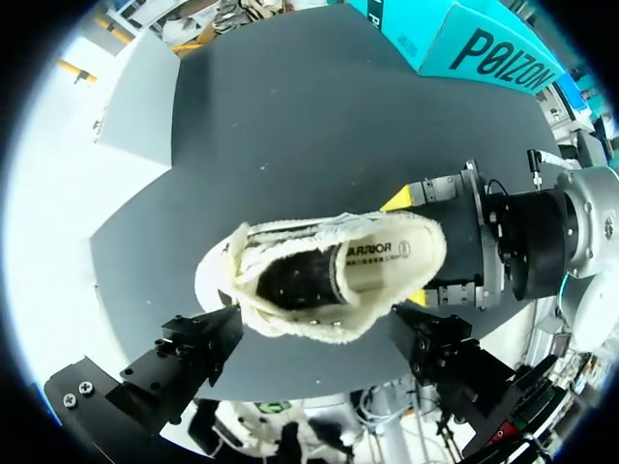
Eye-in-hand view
Find the depth of the shoe at (319, 275). (Unit: m)
0.152 m.
Which is the more faraway one, pixel (210, 331) or pixel (181, 260)?
Pixel (181, 260).
distance from camera to pixel (431, 227), in m?
0.170 m.
What's the spatial distance between the shoe at (319, 275) and pixel (181, 260), in m?
0.209 m.
